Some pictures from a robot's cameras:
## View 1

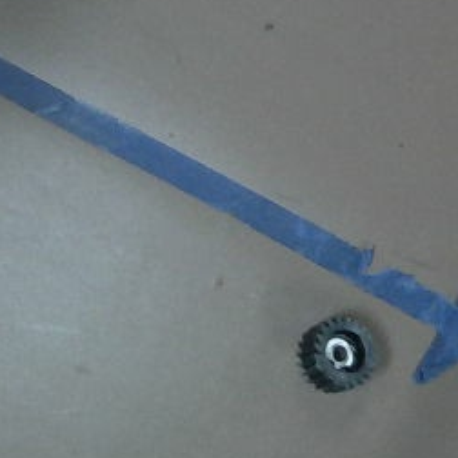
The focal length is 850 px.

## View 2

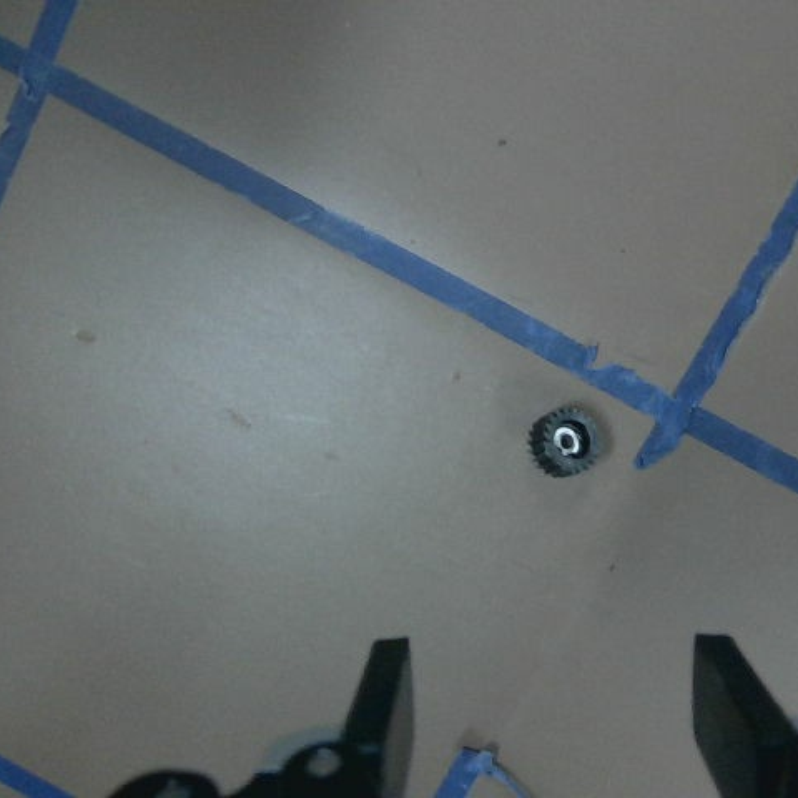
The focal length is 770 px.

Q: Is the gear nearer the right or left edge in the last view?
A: right
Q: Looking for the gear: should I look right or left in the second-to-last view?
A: right
